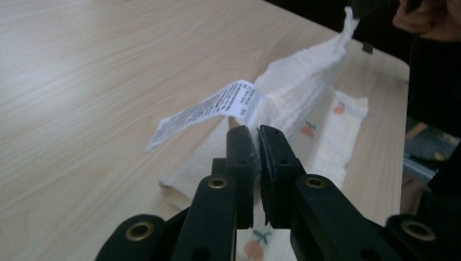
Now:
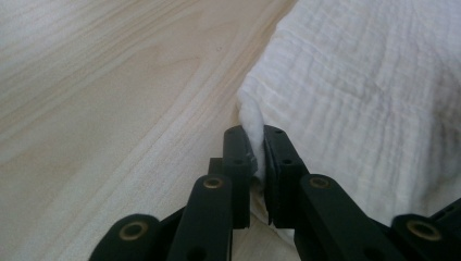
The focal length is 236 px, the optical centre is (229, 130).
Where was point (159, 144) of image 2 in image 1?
[147, 161]
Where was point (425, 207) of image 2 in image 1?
hidden
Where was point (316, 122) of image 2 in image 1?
hidden
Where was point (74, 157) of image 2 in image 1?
[105, 166]
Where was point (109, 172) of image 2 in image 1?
[121, 173]
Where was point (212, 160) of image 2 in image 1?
on the gripper
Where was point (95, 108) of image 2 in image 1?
[116, 145]
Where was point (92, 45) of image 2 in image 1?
[117, 115]
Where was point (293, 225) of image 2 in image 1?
on the gripper
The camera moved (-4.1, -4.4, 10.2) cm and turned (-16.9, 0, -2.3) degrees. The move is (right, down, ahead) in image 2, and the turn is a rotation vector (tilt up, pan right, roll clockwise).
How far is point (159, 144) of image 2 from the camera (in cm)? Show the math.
In image 1: (147, 161)
Lens distortion: small
Corrected for the turn = (147, 161) rotated by (16.9, 0, 2.3) degrees = (147, 88)
Shift in y = 88 - 144 = -56 px
Pixels from centre = 88 - 130 = -42 px
Depth = (focal length · move down - pixels from centre · move ahead) / shift = (236 · (-4.4) - (-42) · 10.2) / (-56) = (-1038.4 - (-428.4)) / (-56) = -610 / (-56) = 10.9 cm
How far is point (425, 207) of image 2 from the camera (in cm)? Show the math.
In image 1: hidden, so can't triangulate
Estimated depth ≈ 10.2 cm
